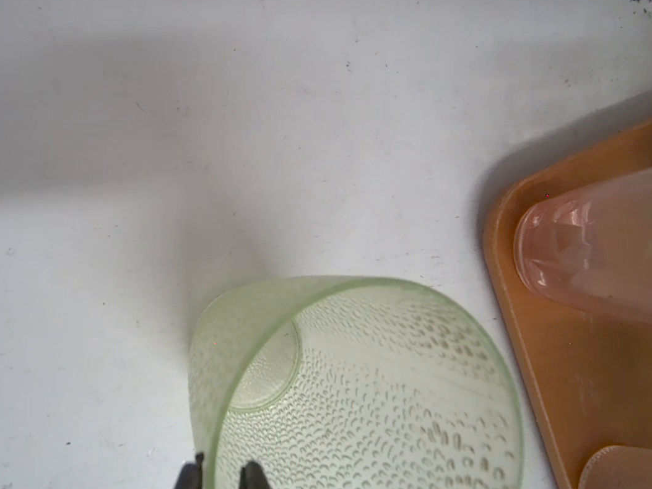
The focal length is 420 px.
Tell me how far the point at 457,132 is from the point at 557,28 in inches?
3.61

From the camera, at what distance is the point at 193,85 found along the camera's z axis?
0.19m

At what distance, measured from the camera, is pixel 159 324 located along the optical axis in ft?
0.60

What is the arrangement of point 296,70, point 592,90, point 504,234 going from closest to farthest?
point 296,70 → point 504,234 → point 592,90

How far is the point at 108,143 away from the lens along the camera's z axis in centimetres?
17.4

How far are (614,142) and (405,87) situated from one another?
13.4cm

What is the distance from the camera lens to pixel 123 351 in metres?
0.18

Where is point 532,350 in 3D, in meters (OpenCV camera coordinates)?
(0.110, 0.055, 0.271)

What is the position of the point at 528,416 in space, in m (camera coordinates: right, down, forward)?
(0.109, 0.091, 0.274)

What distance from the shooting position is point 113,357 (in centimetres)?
17.4

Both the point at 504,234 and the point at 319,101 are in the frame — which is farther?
the point at 504,234

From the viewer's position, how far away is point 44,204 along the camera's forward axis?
16.1 centimetres

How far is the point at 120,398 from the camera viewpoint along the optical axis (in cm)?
17.5

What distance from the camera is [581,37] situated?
29.4 centimetres

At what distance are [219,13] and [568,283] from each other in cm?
21.0

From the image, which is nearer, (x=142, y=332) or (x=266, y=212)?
(x=142, y=332)

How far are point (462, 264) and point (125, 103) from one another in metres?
0.19
